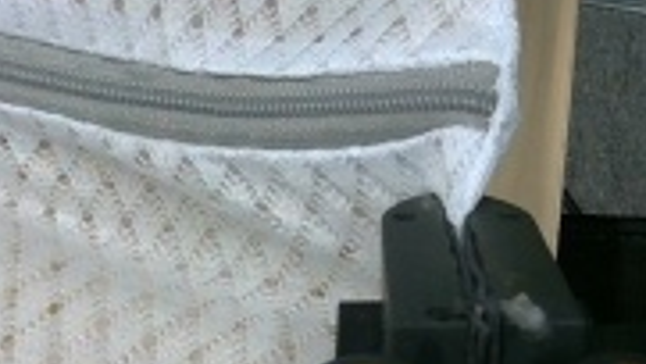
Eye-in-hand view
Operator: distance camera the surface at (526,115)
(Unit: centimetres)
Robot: Somewhere near 15.9 cm.
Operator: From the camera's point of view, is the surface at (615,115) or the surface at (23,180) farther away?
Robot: The surface at (615,115) is further.
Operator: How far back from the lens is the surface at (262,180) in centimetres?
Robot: Close to 13.3 cm.
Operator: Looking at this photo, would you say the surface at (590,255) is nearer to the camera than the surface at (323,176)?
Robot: No.
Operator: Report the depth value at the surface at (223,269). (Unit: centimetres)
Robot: It's roughly 12.8 cm from the lens.
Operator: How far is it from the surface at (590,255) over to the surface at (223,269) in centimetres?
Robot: roughly 18.5 cm
